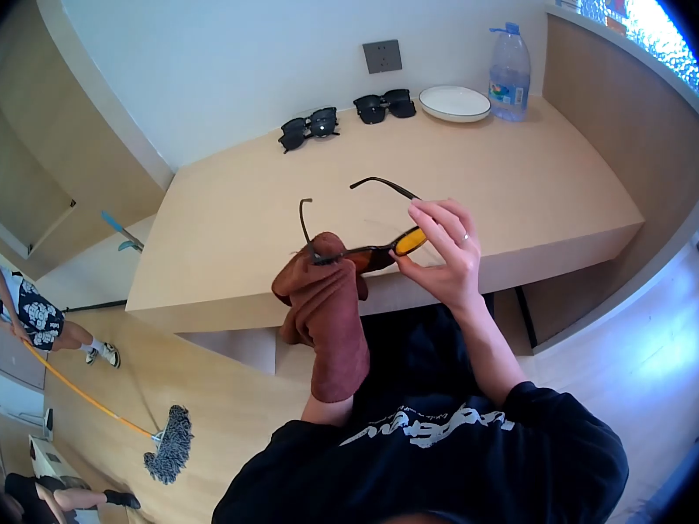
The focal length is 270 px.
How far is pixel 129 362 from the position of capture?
958mm

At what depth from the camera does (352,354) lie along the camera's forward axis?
0.32m

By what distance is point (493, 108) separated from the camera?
1.552 ft

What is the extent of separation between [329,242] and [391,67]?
52.3cm

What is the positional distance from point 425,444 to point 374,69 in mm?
717

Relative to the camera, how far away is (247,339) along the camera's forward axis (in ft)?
2.94

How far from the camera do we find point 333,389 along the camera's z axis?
0.32 metres

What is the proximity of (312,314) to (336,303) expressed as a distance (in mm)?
35

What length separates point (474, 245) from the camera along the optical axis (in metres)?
0.27

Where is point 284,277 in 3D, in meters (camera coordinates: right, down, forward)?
(-0.073, 0.018, 0.298)

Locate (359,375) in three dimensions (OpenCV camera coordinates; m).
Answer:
(0.015, 0.158, 0.352)

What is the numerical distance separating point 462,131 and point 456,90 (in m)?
0.12

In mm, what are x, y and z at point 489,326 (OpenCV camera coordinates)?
(188, 85, 317)

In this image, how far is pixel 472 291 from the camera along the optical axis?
0.964 feet

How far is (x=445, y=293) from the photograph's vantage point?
0.30 meters

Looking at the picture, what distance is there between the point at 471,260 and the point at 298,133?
0.48 metres

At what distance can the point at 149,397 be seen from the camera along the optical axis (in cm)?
100.7
